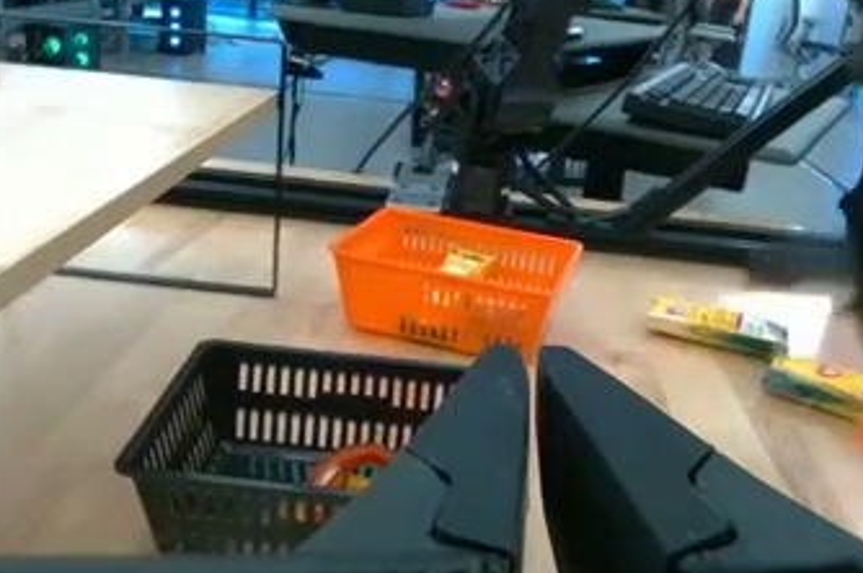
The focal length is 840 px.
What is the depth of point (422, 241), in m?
0.635
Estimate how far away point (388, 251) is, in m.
0.625
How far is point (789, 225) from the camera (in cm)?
86.0
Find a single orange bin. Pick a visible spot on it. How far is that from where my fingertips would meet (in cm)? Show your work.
Where the fingertips would meet: at (523, 374), depth: about 11.0 cm
Single orange bin: at (453, 280), depth: about 53.8 cm
Forward = object depth - fingertip depth = 53.8 - 11.0 = 42.8 cm
Right of the fingertips: about -0.5 cm
Down from the fingertips: about 1.4 cm
Total distance = sqrt(forward^2 + right^2 + down^2) = sqrt(42.8^2 + (-0.5)^2 + 1.4^2) = 42.8 cm
